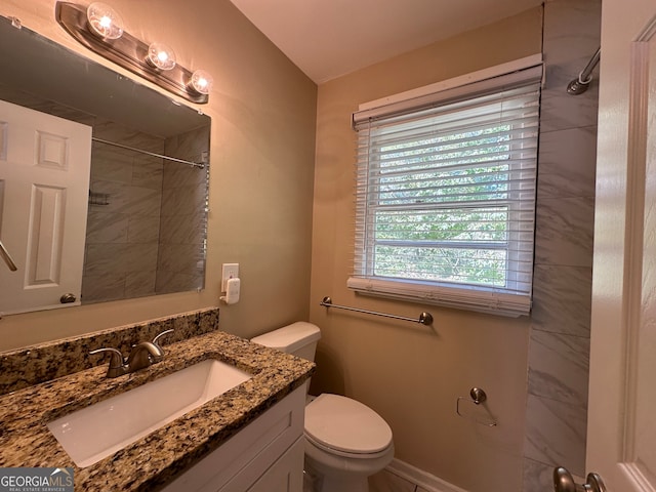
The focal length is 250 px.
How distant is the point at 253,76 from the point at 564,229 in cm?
165

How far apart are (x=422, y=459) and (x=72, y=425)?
1570 mm

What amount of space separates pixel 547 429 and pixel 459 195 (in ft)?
3.72

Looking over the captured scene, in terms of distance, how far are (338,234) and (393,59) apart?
1.09 meters

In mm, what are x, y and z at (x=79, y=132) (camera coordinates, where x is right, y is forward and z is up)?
(-783, 795, 357)

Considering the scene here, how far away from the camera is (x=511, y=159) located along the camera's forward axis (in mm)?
1183

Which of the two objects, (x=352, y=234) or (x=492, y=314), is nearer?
(x=492, y=314)

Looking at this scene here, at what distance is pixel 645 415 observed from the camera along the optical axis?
0.38 meters

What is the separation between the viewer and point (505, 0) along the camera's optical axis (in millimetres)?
1139

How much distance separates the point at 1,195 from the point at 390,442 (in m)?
1.59

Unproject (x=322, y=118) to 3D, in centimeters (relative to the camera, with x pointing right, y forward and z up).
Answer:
(-4, 177, 89)

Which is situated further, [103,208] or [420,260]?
[420,260]

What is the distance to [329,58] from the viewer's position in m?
1.55

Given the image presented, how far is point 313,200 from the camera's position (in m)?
1.79

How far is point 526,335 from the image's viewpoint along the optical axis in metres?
1.16

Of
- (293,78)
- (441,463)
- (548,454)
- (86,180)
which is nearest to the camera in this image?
(86,180)

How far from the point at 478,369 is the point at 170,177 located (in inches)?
65.3

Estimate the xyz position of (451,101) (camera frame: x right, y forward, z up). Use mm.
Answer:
(641, 1310, 747)

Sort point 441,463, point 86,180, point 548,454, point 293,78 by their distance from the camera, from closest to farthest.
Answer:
point 86,180
point 548,454
point 441,463
point 293,78

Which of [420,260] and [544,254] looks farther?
[420,260]

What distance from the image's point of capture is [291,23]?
51.6 inches

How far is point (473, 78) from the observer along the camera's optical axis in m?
1.25

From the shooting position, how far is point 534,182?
1144 millimetres
